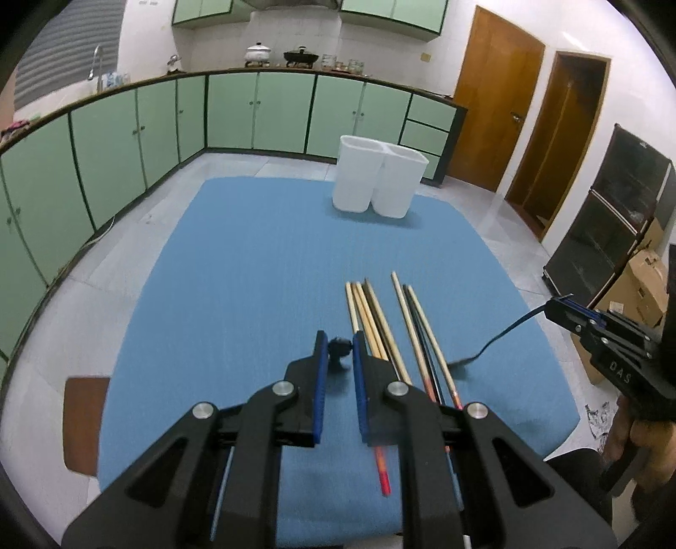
For this image, determine the depth of the blue table at (x=254, y=275). Use a full sentence. Not visible? Then just say "N/A". The blue table at (x=254, y=275) lies at roughly 30.8cm from the camera.
When you look at this photo, can you tell me which of the two, the spot at (x=376, y=230) or the spot at (x=272, y=338), is positioned farther away from the camera that took it? Use a full sentence. In terms of distance to the camera, between the spot at (x=376, y=230) and the spot at (x=272, y=338) the larger belongs to the spot at (x=376, y=230).
Tell me which of the spot at (x=293, y=222) and the spot at (x=452, y=219) sits nearer to the lens. Use a full sentence. Weighing the spot at (x=293, y=222) against the spot at (x=452, y=219) for camera distance, the nearer is the spot at (x=293, y=222).
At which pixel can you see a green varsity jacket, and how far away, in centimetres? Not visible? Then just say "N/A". N/A
